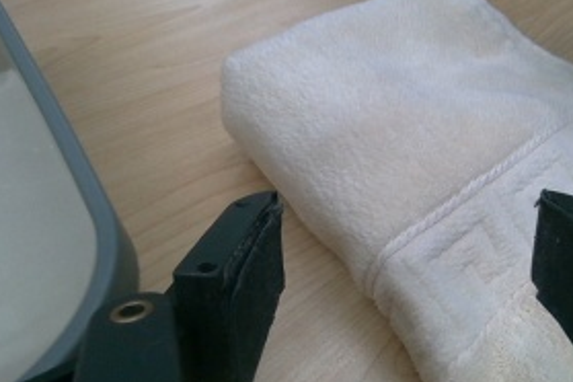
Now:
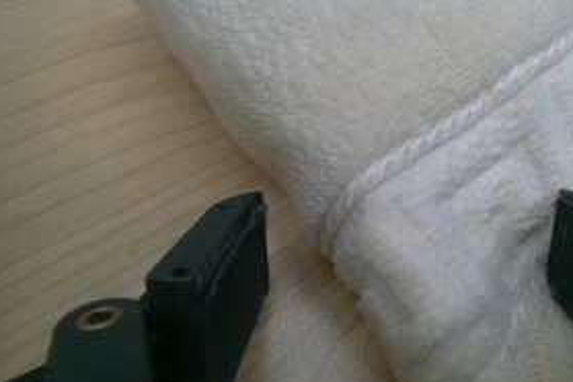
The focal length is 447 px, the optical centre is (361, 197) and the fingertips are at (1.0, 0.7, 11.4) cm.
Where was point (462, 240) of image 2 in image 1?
[444, 283]
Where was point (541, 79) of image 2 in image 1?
[487, 187]
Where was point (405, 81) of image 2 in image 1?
[406, 194]
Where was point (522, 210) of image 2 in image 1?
[484, 262]
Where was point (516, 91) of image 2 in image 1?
[473, 194]
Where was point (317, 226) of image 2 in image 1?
[363, 278]
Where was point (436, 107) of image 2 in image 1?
[425, 207]
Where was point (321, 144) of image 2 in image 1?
[361, 233]
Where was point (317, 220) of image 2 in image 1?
[363, 275]
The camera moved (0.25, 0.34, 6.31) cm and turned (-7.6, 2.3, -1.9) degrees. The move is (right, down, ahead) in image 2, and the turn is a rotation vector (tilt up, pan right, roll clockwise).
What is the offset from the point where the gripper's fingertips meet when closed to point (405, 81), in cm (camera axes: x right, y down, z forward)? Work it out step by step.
Match in image 1: (406, 194)
Lens distortion: small
With the camera's turn undone = (406, 194) rotated by (7.6, -2.3, 1.9) degrees = (389, 136)
Parallax in y = 136 - 81 = 55 px
Pixels from centre = 136 - 197 = -61 px
Depth = (focal length * move down - pixels from centre * move ahead) / parallax = (447 * 0.34 - (-61) * 6.31) / 55 = (151.98 - (-384.91)) / 55 = 536.89 / 55 = 9.8 cm
Right of the camera = (x - centre x) * depth / focal length = (405 - 361) * 9.8 / 447 = 1.0 cm
Down from the camera = (y - centre y) * depth / focal length = (81 - 197) * 9.8 / 447 = -2.5 cm
From the fingertips = (right, down, depth) - fingertips = (1.0, -2.5, 9.8) - (1.0, 0.7, 11.4) = (0.0, -3.2, -1.6) cm
Would the fingertips close on that exact spot? no
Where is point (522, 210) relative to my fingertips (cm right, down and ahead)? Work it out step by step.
Match in image 1: (484, 262)
Lens distortion: small
With the camera's turn undone = (484, 262) rotated by (7.6, -2.3, 1.9) degrees = (462, 206)
Parallax in x = 462 - 522 = -60 px
Pixels from centre = 462 - 361 = 101 px
Depth = (focal length * move right - pixels from centre * move ahead) / parallax = (447 * 0.25 - 101 * 6.31) / (-60) = (111.75 - 637.31) / (-60) = -525.56 / (-60) = 8.8 cm
Right of the camera = (x - centre x) * depth / focal length = (522 - 361) * 8.8 / 447 = 3.2 cm
Down from the camera = (y - centre y) * depth / focal length = (210 - 197) * 8.8 / 447 = 0.3 cm
From the fingertips = (right, down, depth) - fingertips = (3.2, 0.3, 8.8) - (1.0, 0.7, 11.4) = (2.2, -0.4, -2.6) cm
Would the fingertips close on that exact spot? maybe
